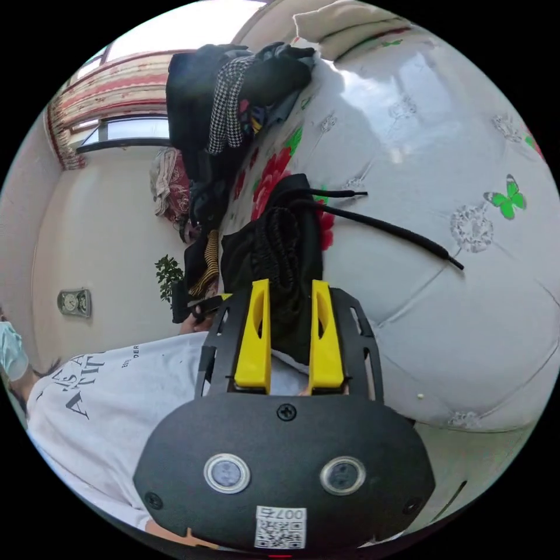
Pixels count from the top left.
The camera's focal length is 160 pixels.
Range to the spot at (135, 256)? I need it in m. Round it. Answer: That's 1.44 m.
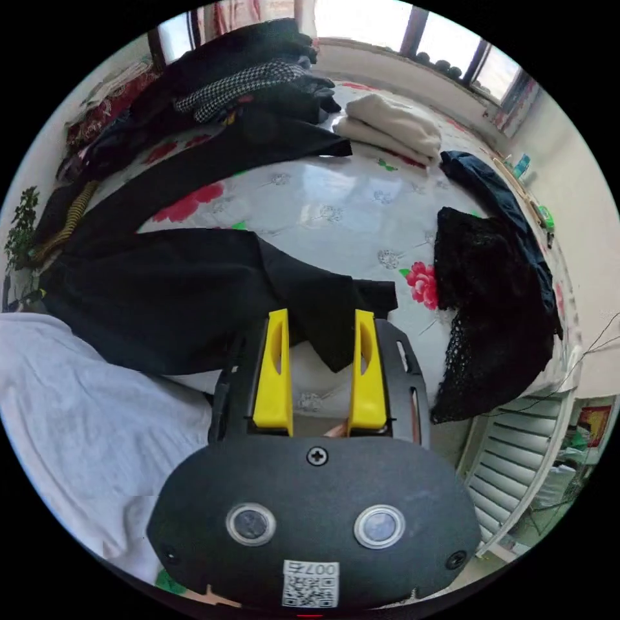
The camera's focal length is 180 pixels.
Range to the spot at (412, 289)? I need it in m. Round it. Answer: That's 0.31 m.
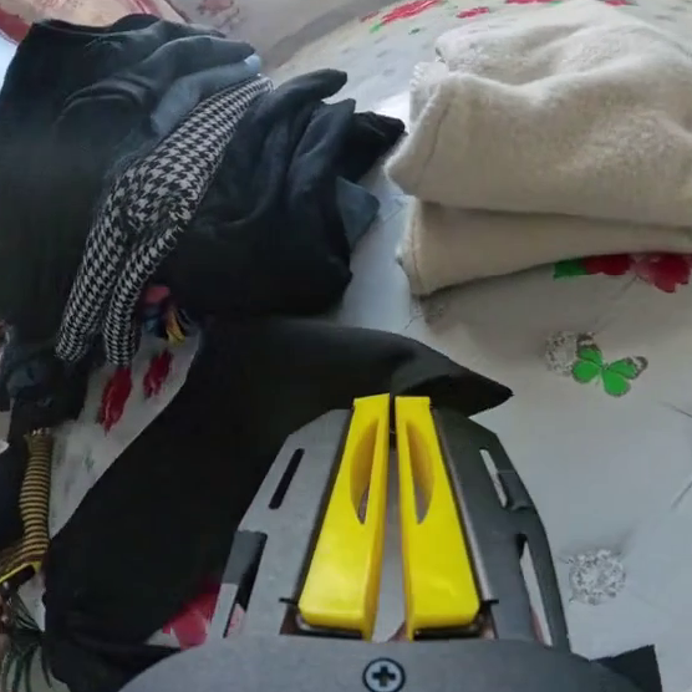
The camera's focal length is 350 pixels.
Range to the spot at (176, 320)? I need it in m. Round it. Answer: That's 0.49 m.
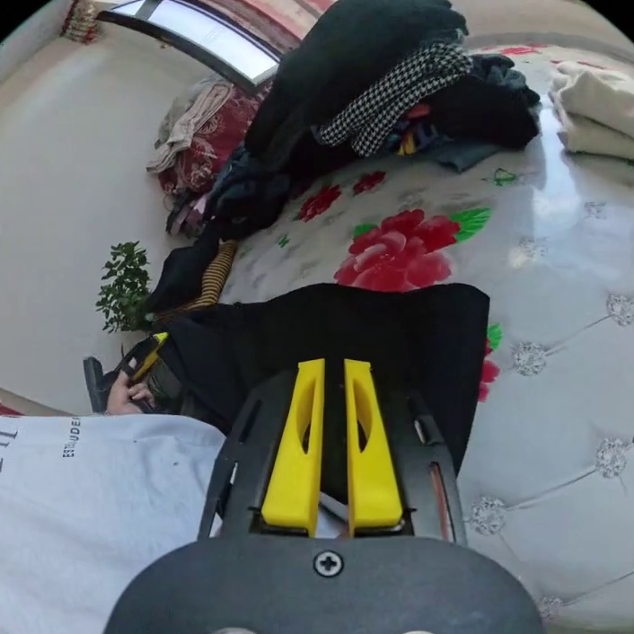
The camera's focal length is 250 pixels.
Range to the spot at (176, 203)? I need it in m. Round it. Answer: That's 1.58 m.
